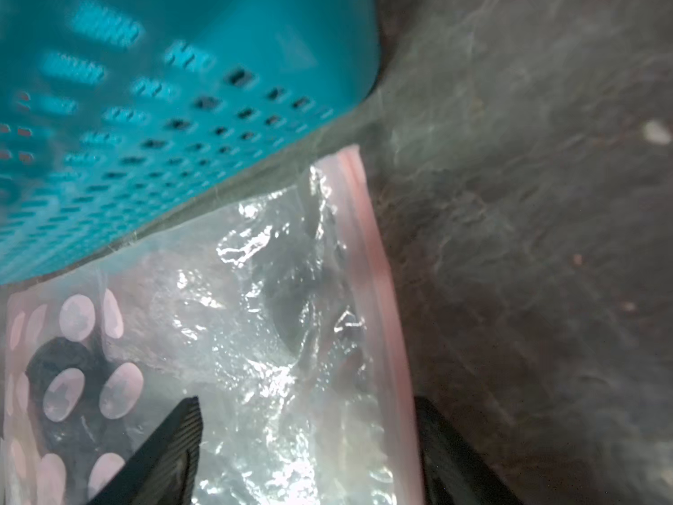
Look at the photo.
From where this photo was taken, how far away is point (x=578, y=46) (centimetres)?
Approximately 8.9 centimetres.
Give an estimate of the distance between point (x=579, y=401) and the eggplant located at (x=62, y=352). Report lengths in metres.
~0.264 metres
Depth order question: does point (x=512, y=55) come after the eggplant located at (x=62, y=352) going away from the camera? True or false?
False.
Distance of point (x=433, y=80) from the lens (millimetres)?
104 millimetres or so.
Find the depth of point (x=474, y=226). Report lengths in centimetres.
The depth is 10.0 centimetres.
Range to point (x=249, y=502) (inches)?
The camera is 5.1 inches from point (x=249, y=502).
